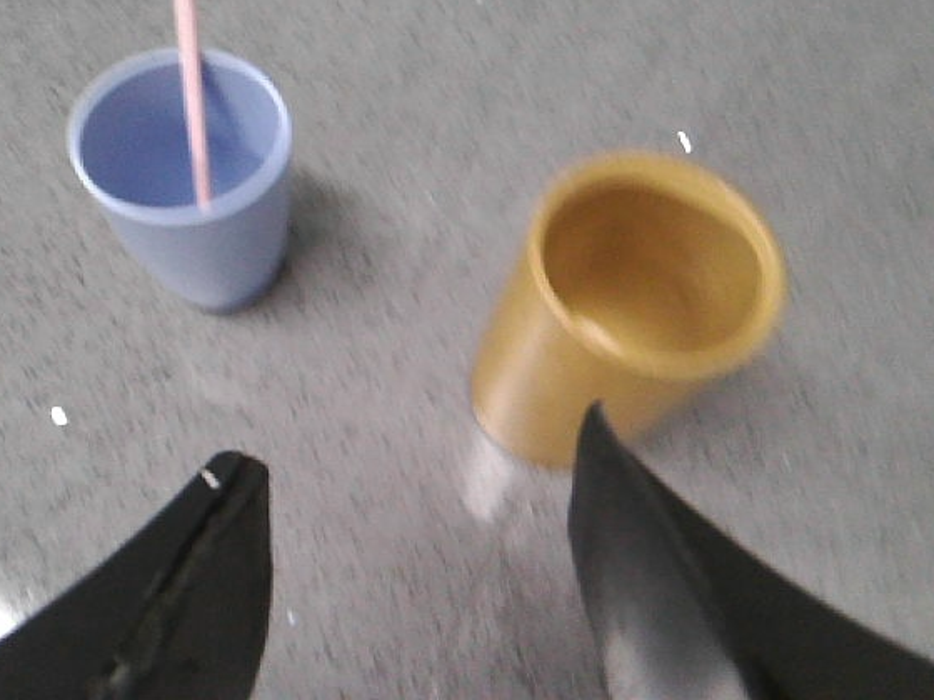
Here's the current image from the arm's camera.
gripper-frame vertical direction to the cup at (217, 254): Down
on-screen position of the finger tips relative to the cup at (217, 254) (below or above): Below
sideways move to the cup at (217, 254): Left 3.0 inches
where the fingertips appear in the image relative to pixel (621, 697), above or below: Above
